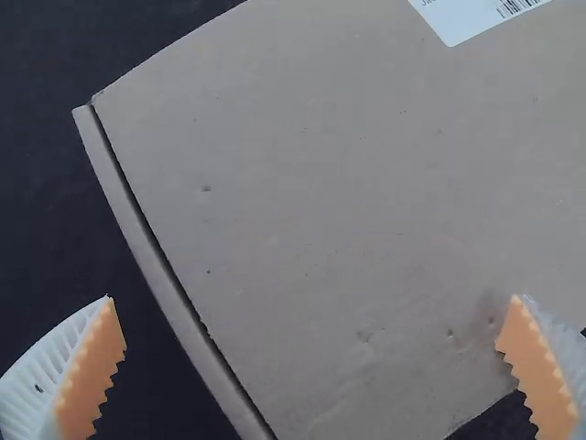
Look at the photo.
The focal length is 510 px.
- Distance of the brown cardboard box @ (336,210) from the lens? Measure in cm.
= 13
